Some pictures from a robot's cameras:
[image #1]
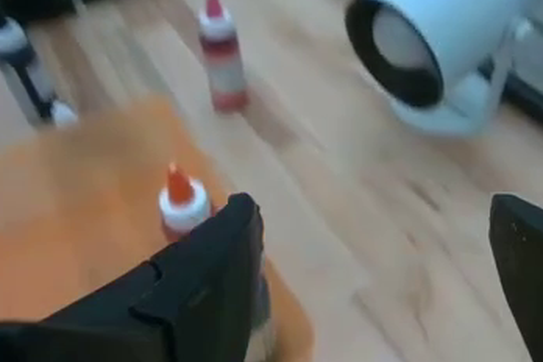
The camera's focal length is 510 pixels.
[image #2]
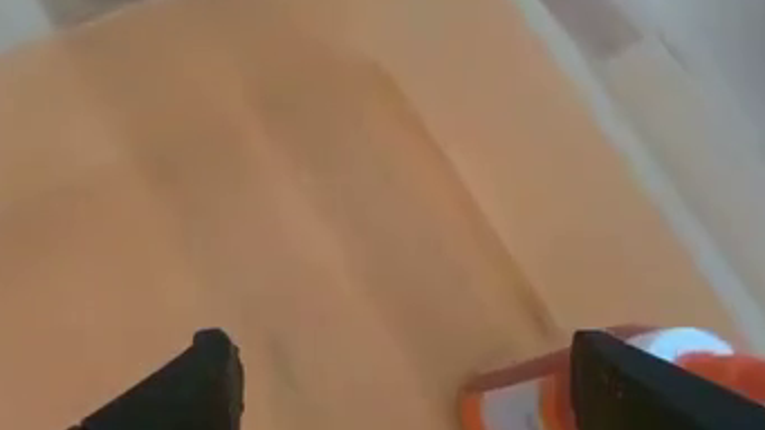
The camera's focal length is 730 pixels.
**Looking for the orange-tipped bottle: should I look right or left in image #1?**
Left

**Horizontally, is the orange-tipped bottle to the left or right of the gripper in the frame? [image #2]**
Right

